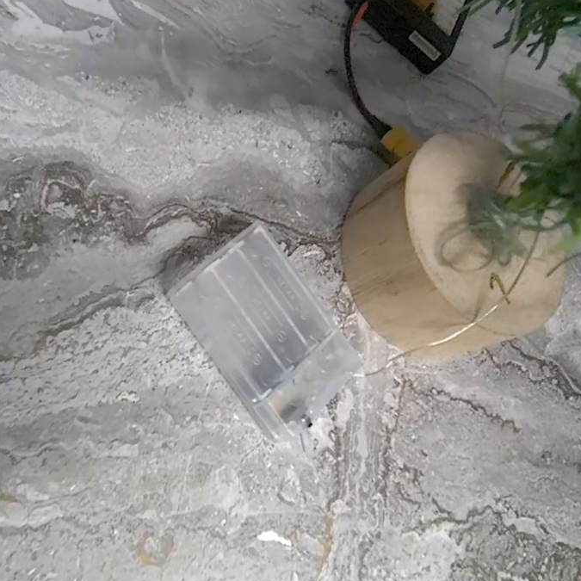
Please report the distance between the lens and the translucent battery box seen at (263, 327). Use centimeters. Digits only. 24.0
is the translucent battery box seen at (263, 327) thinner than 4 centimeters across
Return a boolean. false
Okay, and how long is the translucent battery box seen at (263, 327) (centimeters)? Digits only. 7.6
